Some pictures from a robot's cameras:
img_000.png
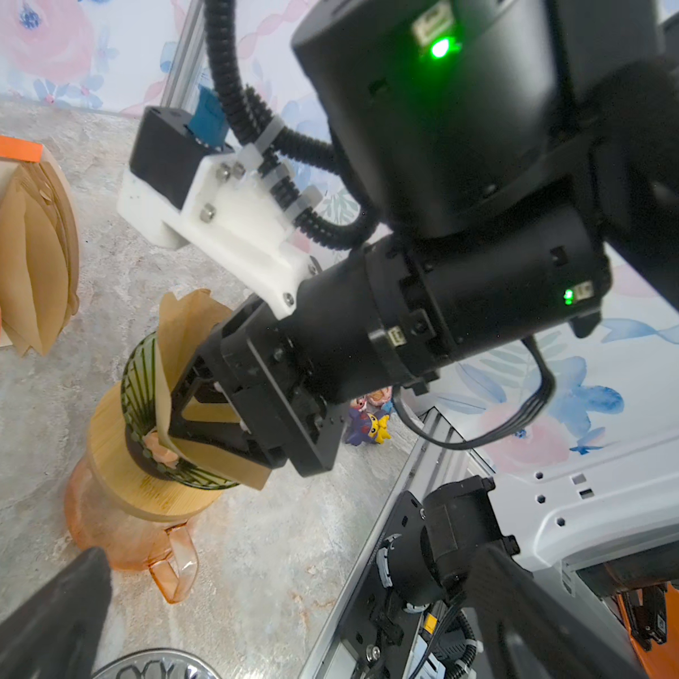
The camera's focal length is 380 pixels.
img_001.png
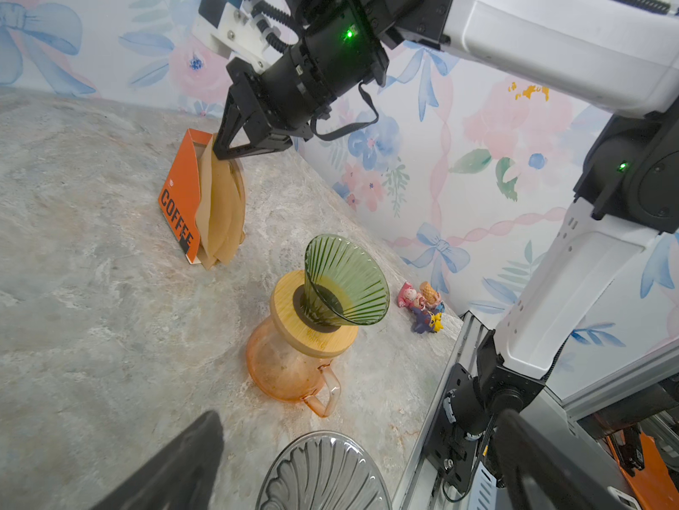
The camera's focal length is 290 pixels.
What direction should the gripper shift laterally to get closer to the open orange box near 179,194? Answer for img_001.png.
left
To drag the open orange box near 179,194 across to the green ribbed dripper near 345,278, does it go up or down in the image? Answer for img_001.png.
down
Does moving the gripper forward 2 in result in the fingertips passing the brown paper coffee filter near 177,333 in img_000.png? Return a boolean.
False
